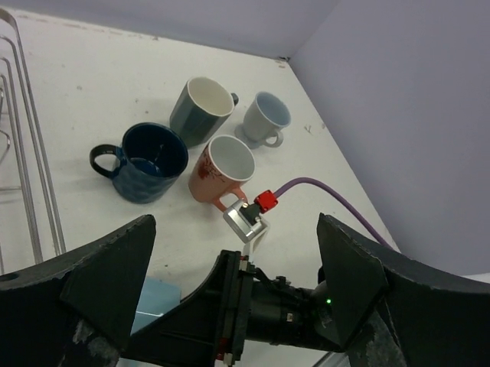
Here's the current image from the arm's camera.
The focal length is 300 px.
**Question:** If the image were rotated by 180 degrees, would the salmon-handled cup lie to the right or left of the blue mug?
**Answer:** left

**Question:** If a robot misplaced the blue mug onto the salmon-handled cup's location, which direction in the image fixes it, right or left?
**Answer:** left

